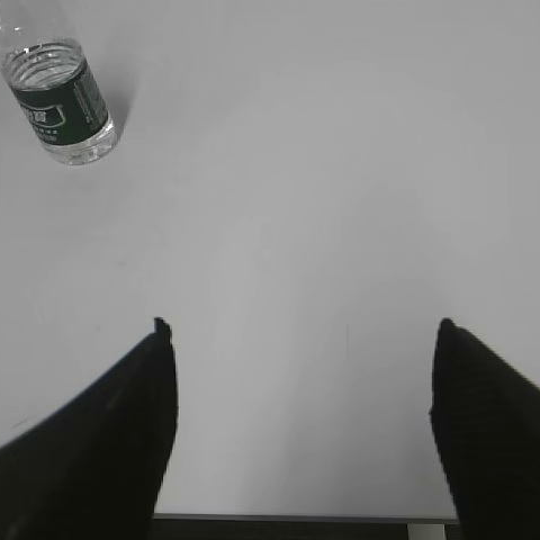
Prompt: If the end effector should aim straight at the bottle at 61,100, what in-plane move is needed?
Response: Left by 6.7 inches and up by 0.2 inches.

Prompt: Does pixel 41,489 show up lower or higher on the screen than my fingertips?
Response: Lower.

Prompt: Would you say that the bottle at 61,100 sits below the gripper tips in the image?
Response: No.

